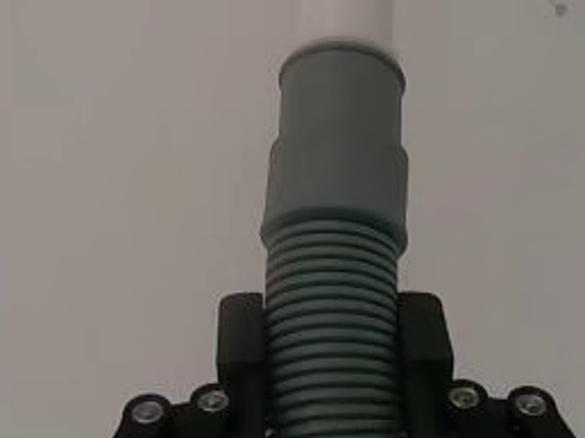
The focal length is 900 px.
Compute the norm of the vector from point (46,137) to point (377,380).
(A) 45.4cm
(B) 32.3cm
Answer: B
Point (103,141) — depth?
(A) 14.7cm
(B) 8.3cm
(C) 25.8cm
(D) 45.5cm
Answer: D
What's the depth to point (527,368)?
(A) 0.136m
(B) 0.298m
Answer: B
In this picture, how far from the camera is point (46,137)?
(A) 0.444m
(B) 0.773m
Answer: A
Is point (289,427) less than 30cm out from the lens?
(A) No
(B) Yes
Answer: B
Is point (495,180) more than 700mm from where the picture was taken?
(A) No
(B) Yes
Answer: A
